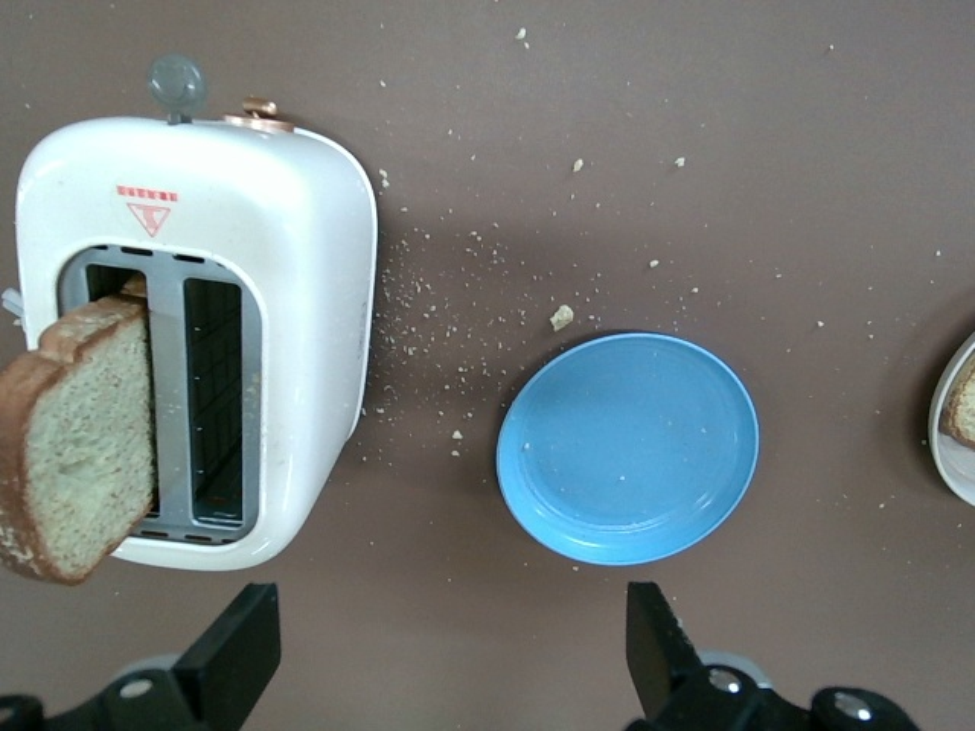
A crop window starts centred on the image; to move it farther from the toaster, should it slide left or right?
right
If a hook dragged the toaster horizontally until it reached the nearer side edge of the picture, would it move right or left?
left
